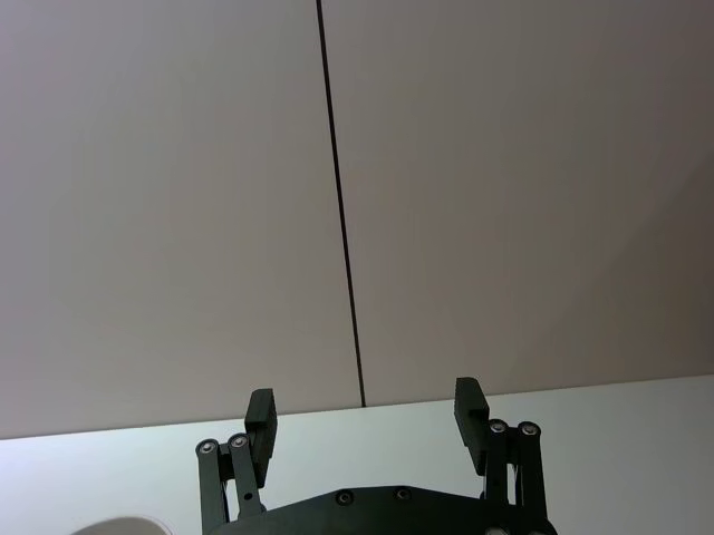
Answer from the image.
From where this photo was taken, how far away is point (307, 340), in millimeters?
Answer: 486
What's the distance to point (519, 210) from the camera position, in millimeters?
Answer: 431
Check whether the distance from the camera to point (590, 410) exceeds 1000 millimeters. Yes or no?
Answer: No
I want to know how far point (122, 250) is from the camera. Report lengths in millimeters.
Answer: 452
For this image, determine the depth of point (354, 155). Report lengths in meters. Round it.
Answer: 0.42
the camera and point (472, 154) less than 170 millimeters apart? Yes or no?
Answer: No
